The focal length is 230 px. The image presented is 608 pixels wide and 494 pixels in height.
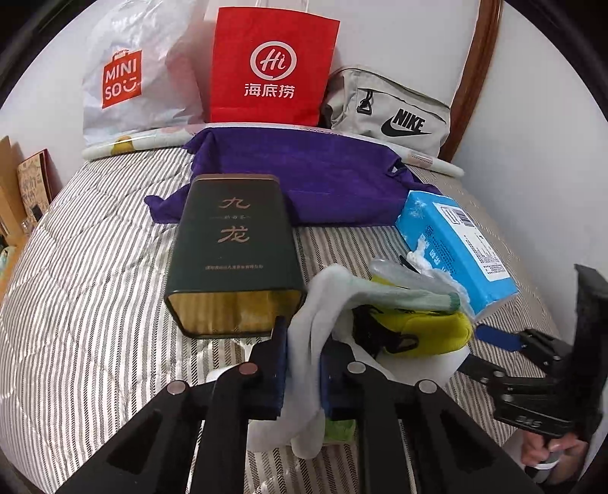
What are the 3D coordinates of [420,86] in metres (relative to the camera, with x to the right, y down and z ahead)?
(0.357, -0.525, 0.472)

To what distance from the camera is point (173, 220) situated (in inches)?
8.49

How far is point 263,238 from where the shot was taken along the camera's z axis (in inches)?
5.48

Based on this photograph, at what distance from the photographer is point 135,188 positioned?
0.248 metres

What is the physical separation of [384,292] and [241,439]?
9.0 cm

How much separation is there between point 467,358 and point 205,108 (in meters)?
0.573

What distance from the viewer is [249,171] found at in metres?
0.299

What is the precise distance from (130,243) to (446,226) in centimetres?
32.6

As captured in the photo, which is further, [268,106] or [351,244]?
[268,106]

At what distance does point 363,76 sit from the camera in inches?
14.50

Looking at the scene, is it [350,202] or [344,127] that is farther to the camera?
[344,127]

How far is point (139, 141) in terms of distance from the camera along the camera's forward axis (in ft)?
0.954

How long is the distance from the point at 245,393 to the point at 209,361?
90mm

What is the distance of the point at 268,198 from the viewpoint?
167 mm

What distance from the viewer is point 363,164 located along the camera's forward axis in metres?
0.376

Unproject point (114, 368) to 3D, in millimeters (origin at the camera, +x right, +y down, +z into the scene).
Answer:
(-137, 77, 118)

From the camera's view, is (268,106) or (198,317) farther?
(268,106)
